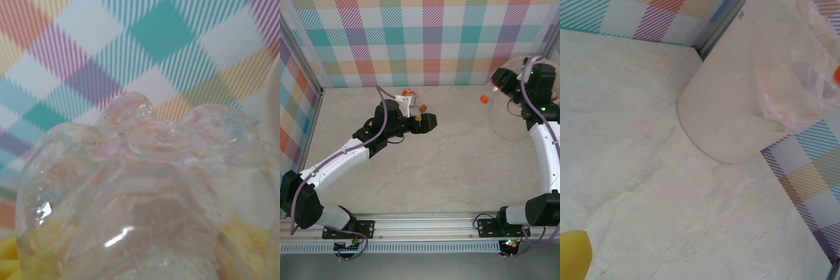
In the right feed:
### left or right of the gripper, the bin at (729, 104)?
right

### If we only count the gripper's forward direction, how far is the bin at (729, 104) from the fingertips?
36.6 centimetres

